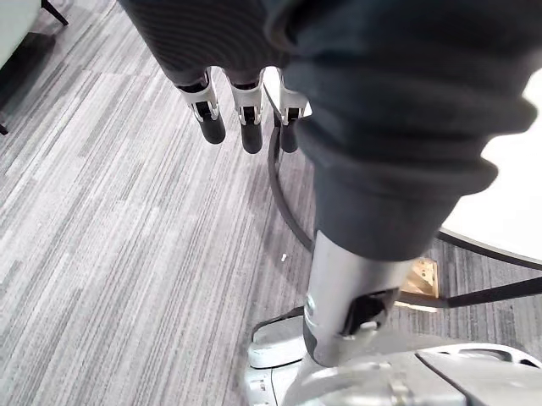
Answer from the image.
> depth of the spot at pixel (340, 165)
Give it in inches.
2.5
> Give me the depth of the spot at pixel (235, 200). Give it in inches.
28.7
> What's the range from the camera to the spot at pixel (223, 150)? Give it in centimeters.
80.9
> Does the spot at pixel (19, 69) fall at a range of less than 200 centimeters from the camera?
yes
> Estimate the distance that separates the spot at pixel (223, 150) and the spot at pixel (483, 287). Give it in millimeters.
785
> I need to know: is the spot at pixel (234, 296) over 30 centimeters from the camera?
yes
